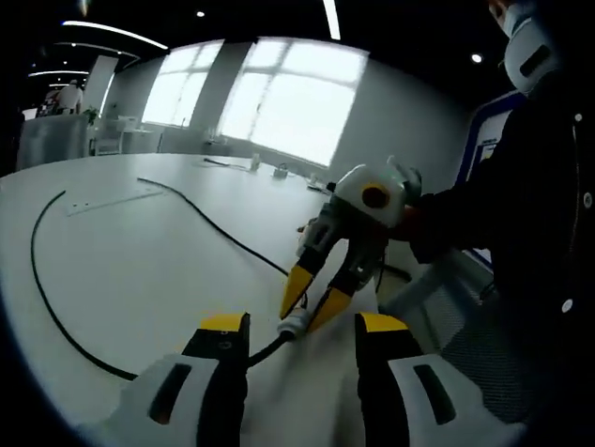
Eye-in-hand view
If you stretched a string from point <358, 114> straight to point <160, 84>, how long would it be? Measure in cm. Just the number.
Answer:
404
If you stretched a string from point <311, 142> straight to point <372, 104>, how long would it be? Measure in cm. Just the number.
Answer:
93
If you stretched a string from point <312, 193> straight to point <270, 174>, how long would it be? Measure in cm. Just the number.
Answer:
41
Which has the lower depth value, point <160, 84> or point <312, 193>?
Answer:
point <312, 193>
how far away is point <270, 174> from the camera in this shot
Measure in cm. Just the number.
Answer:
140
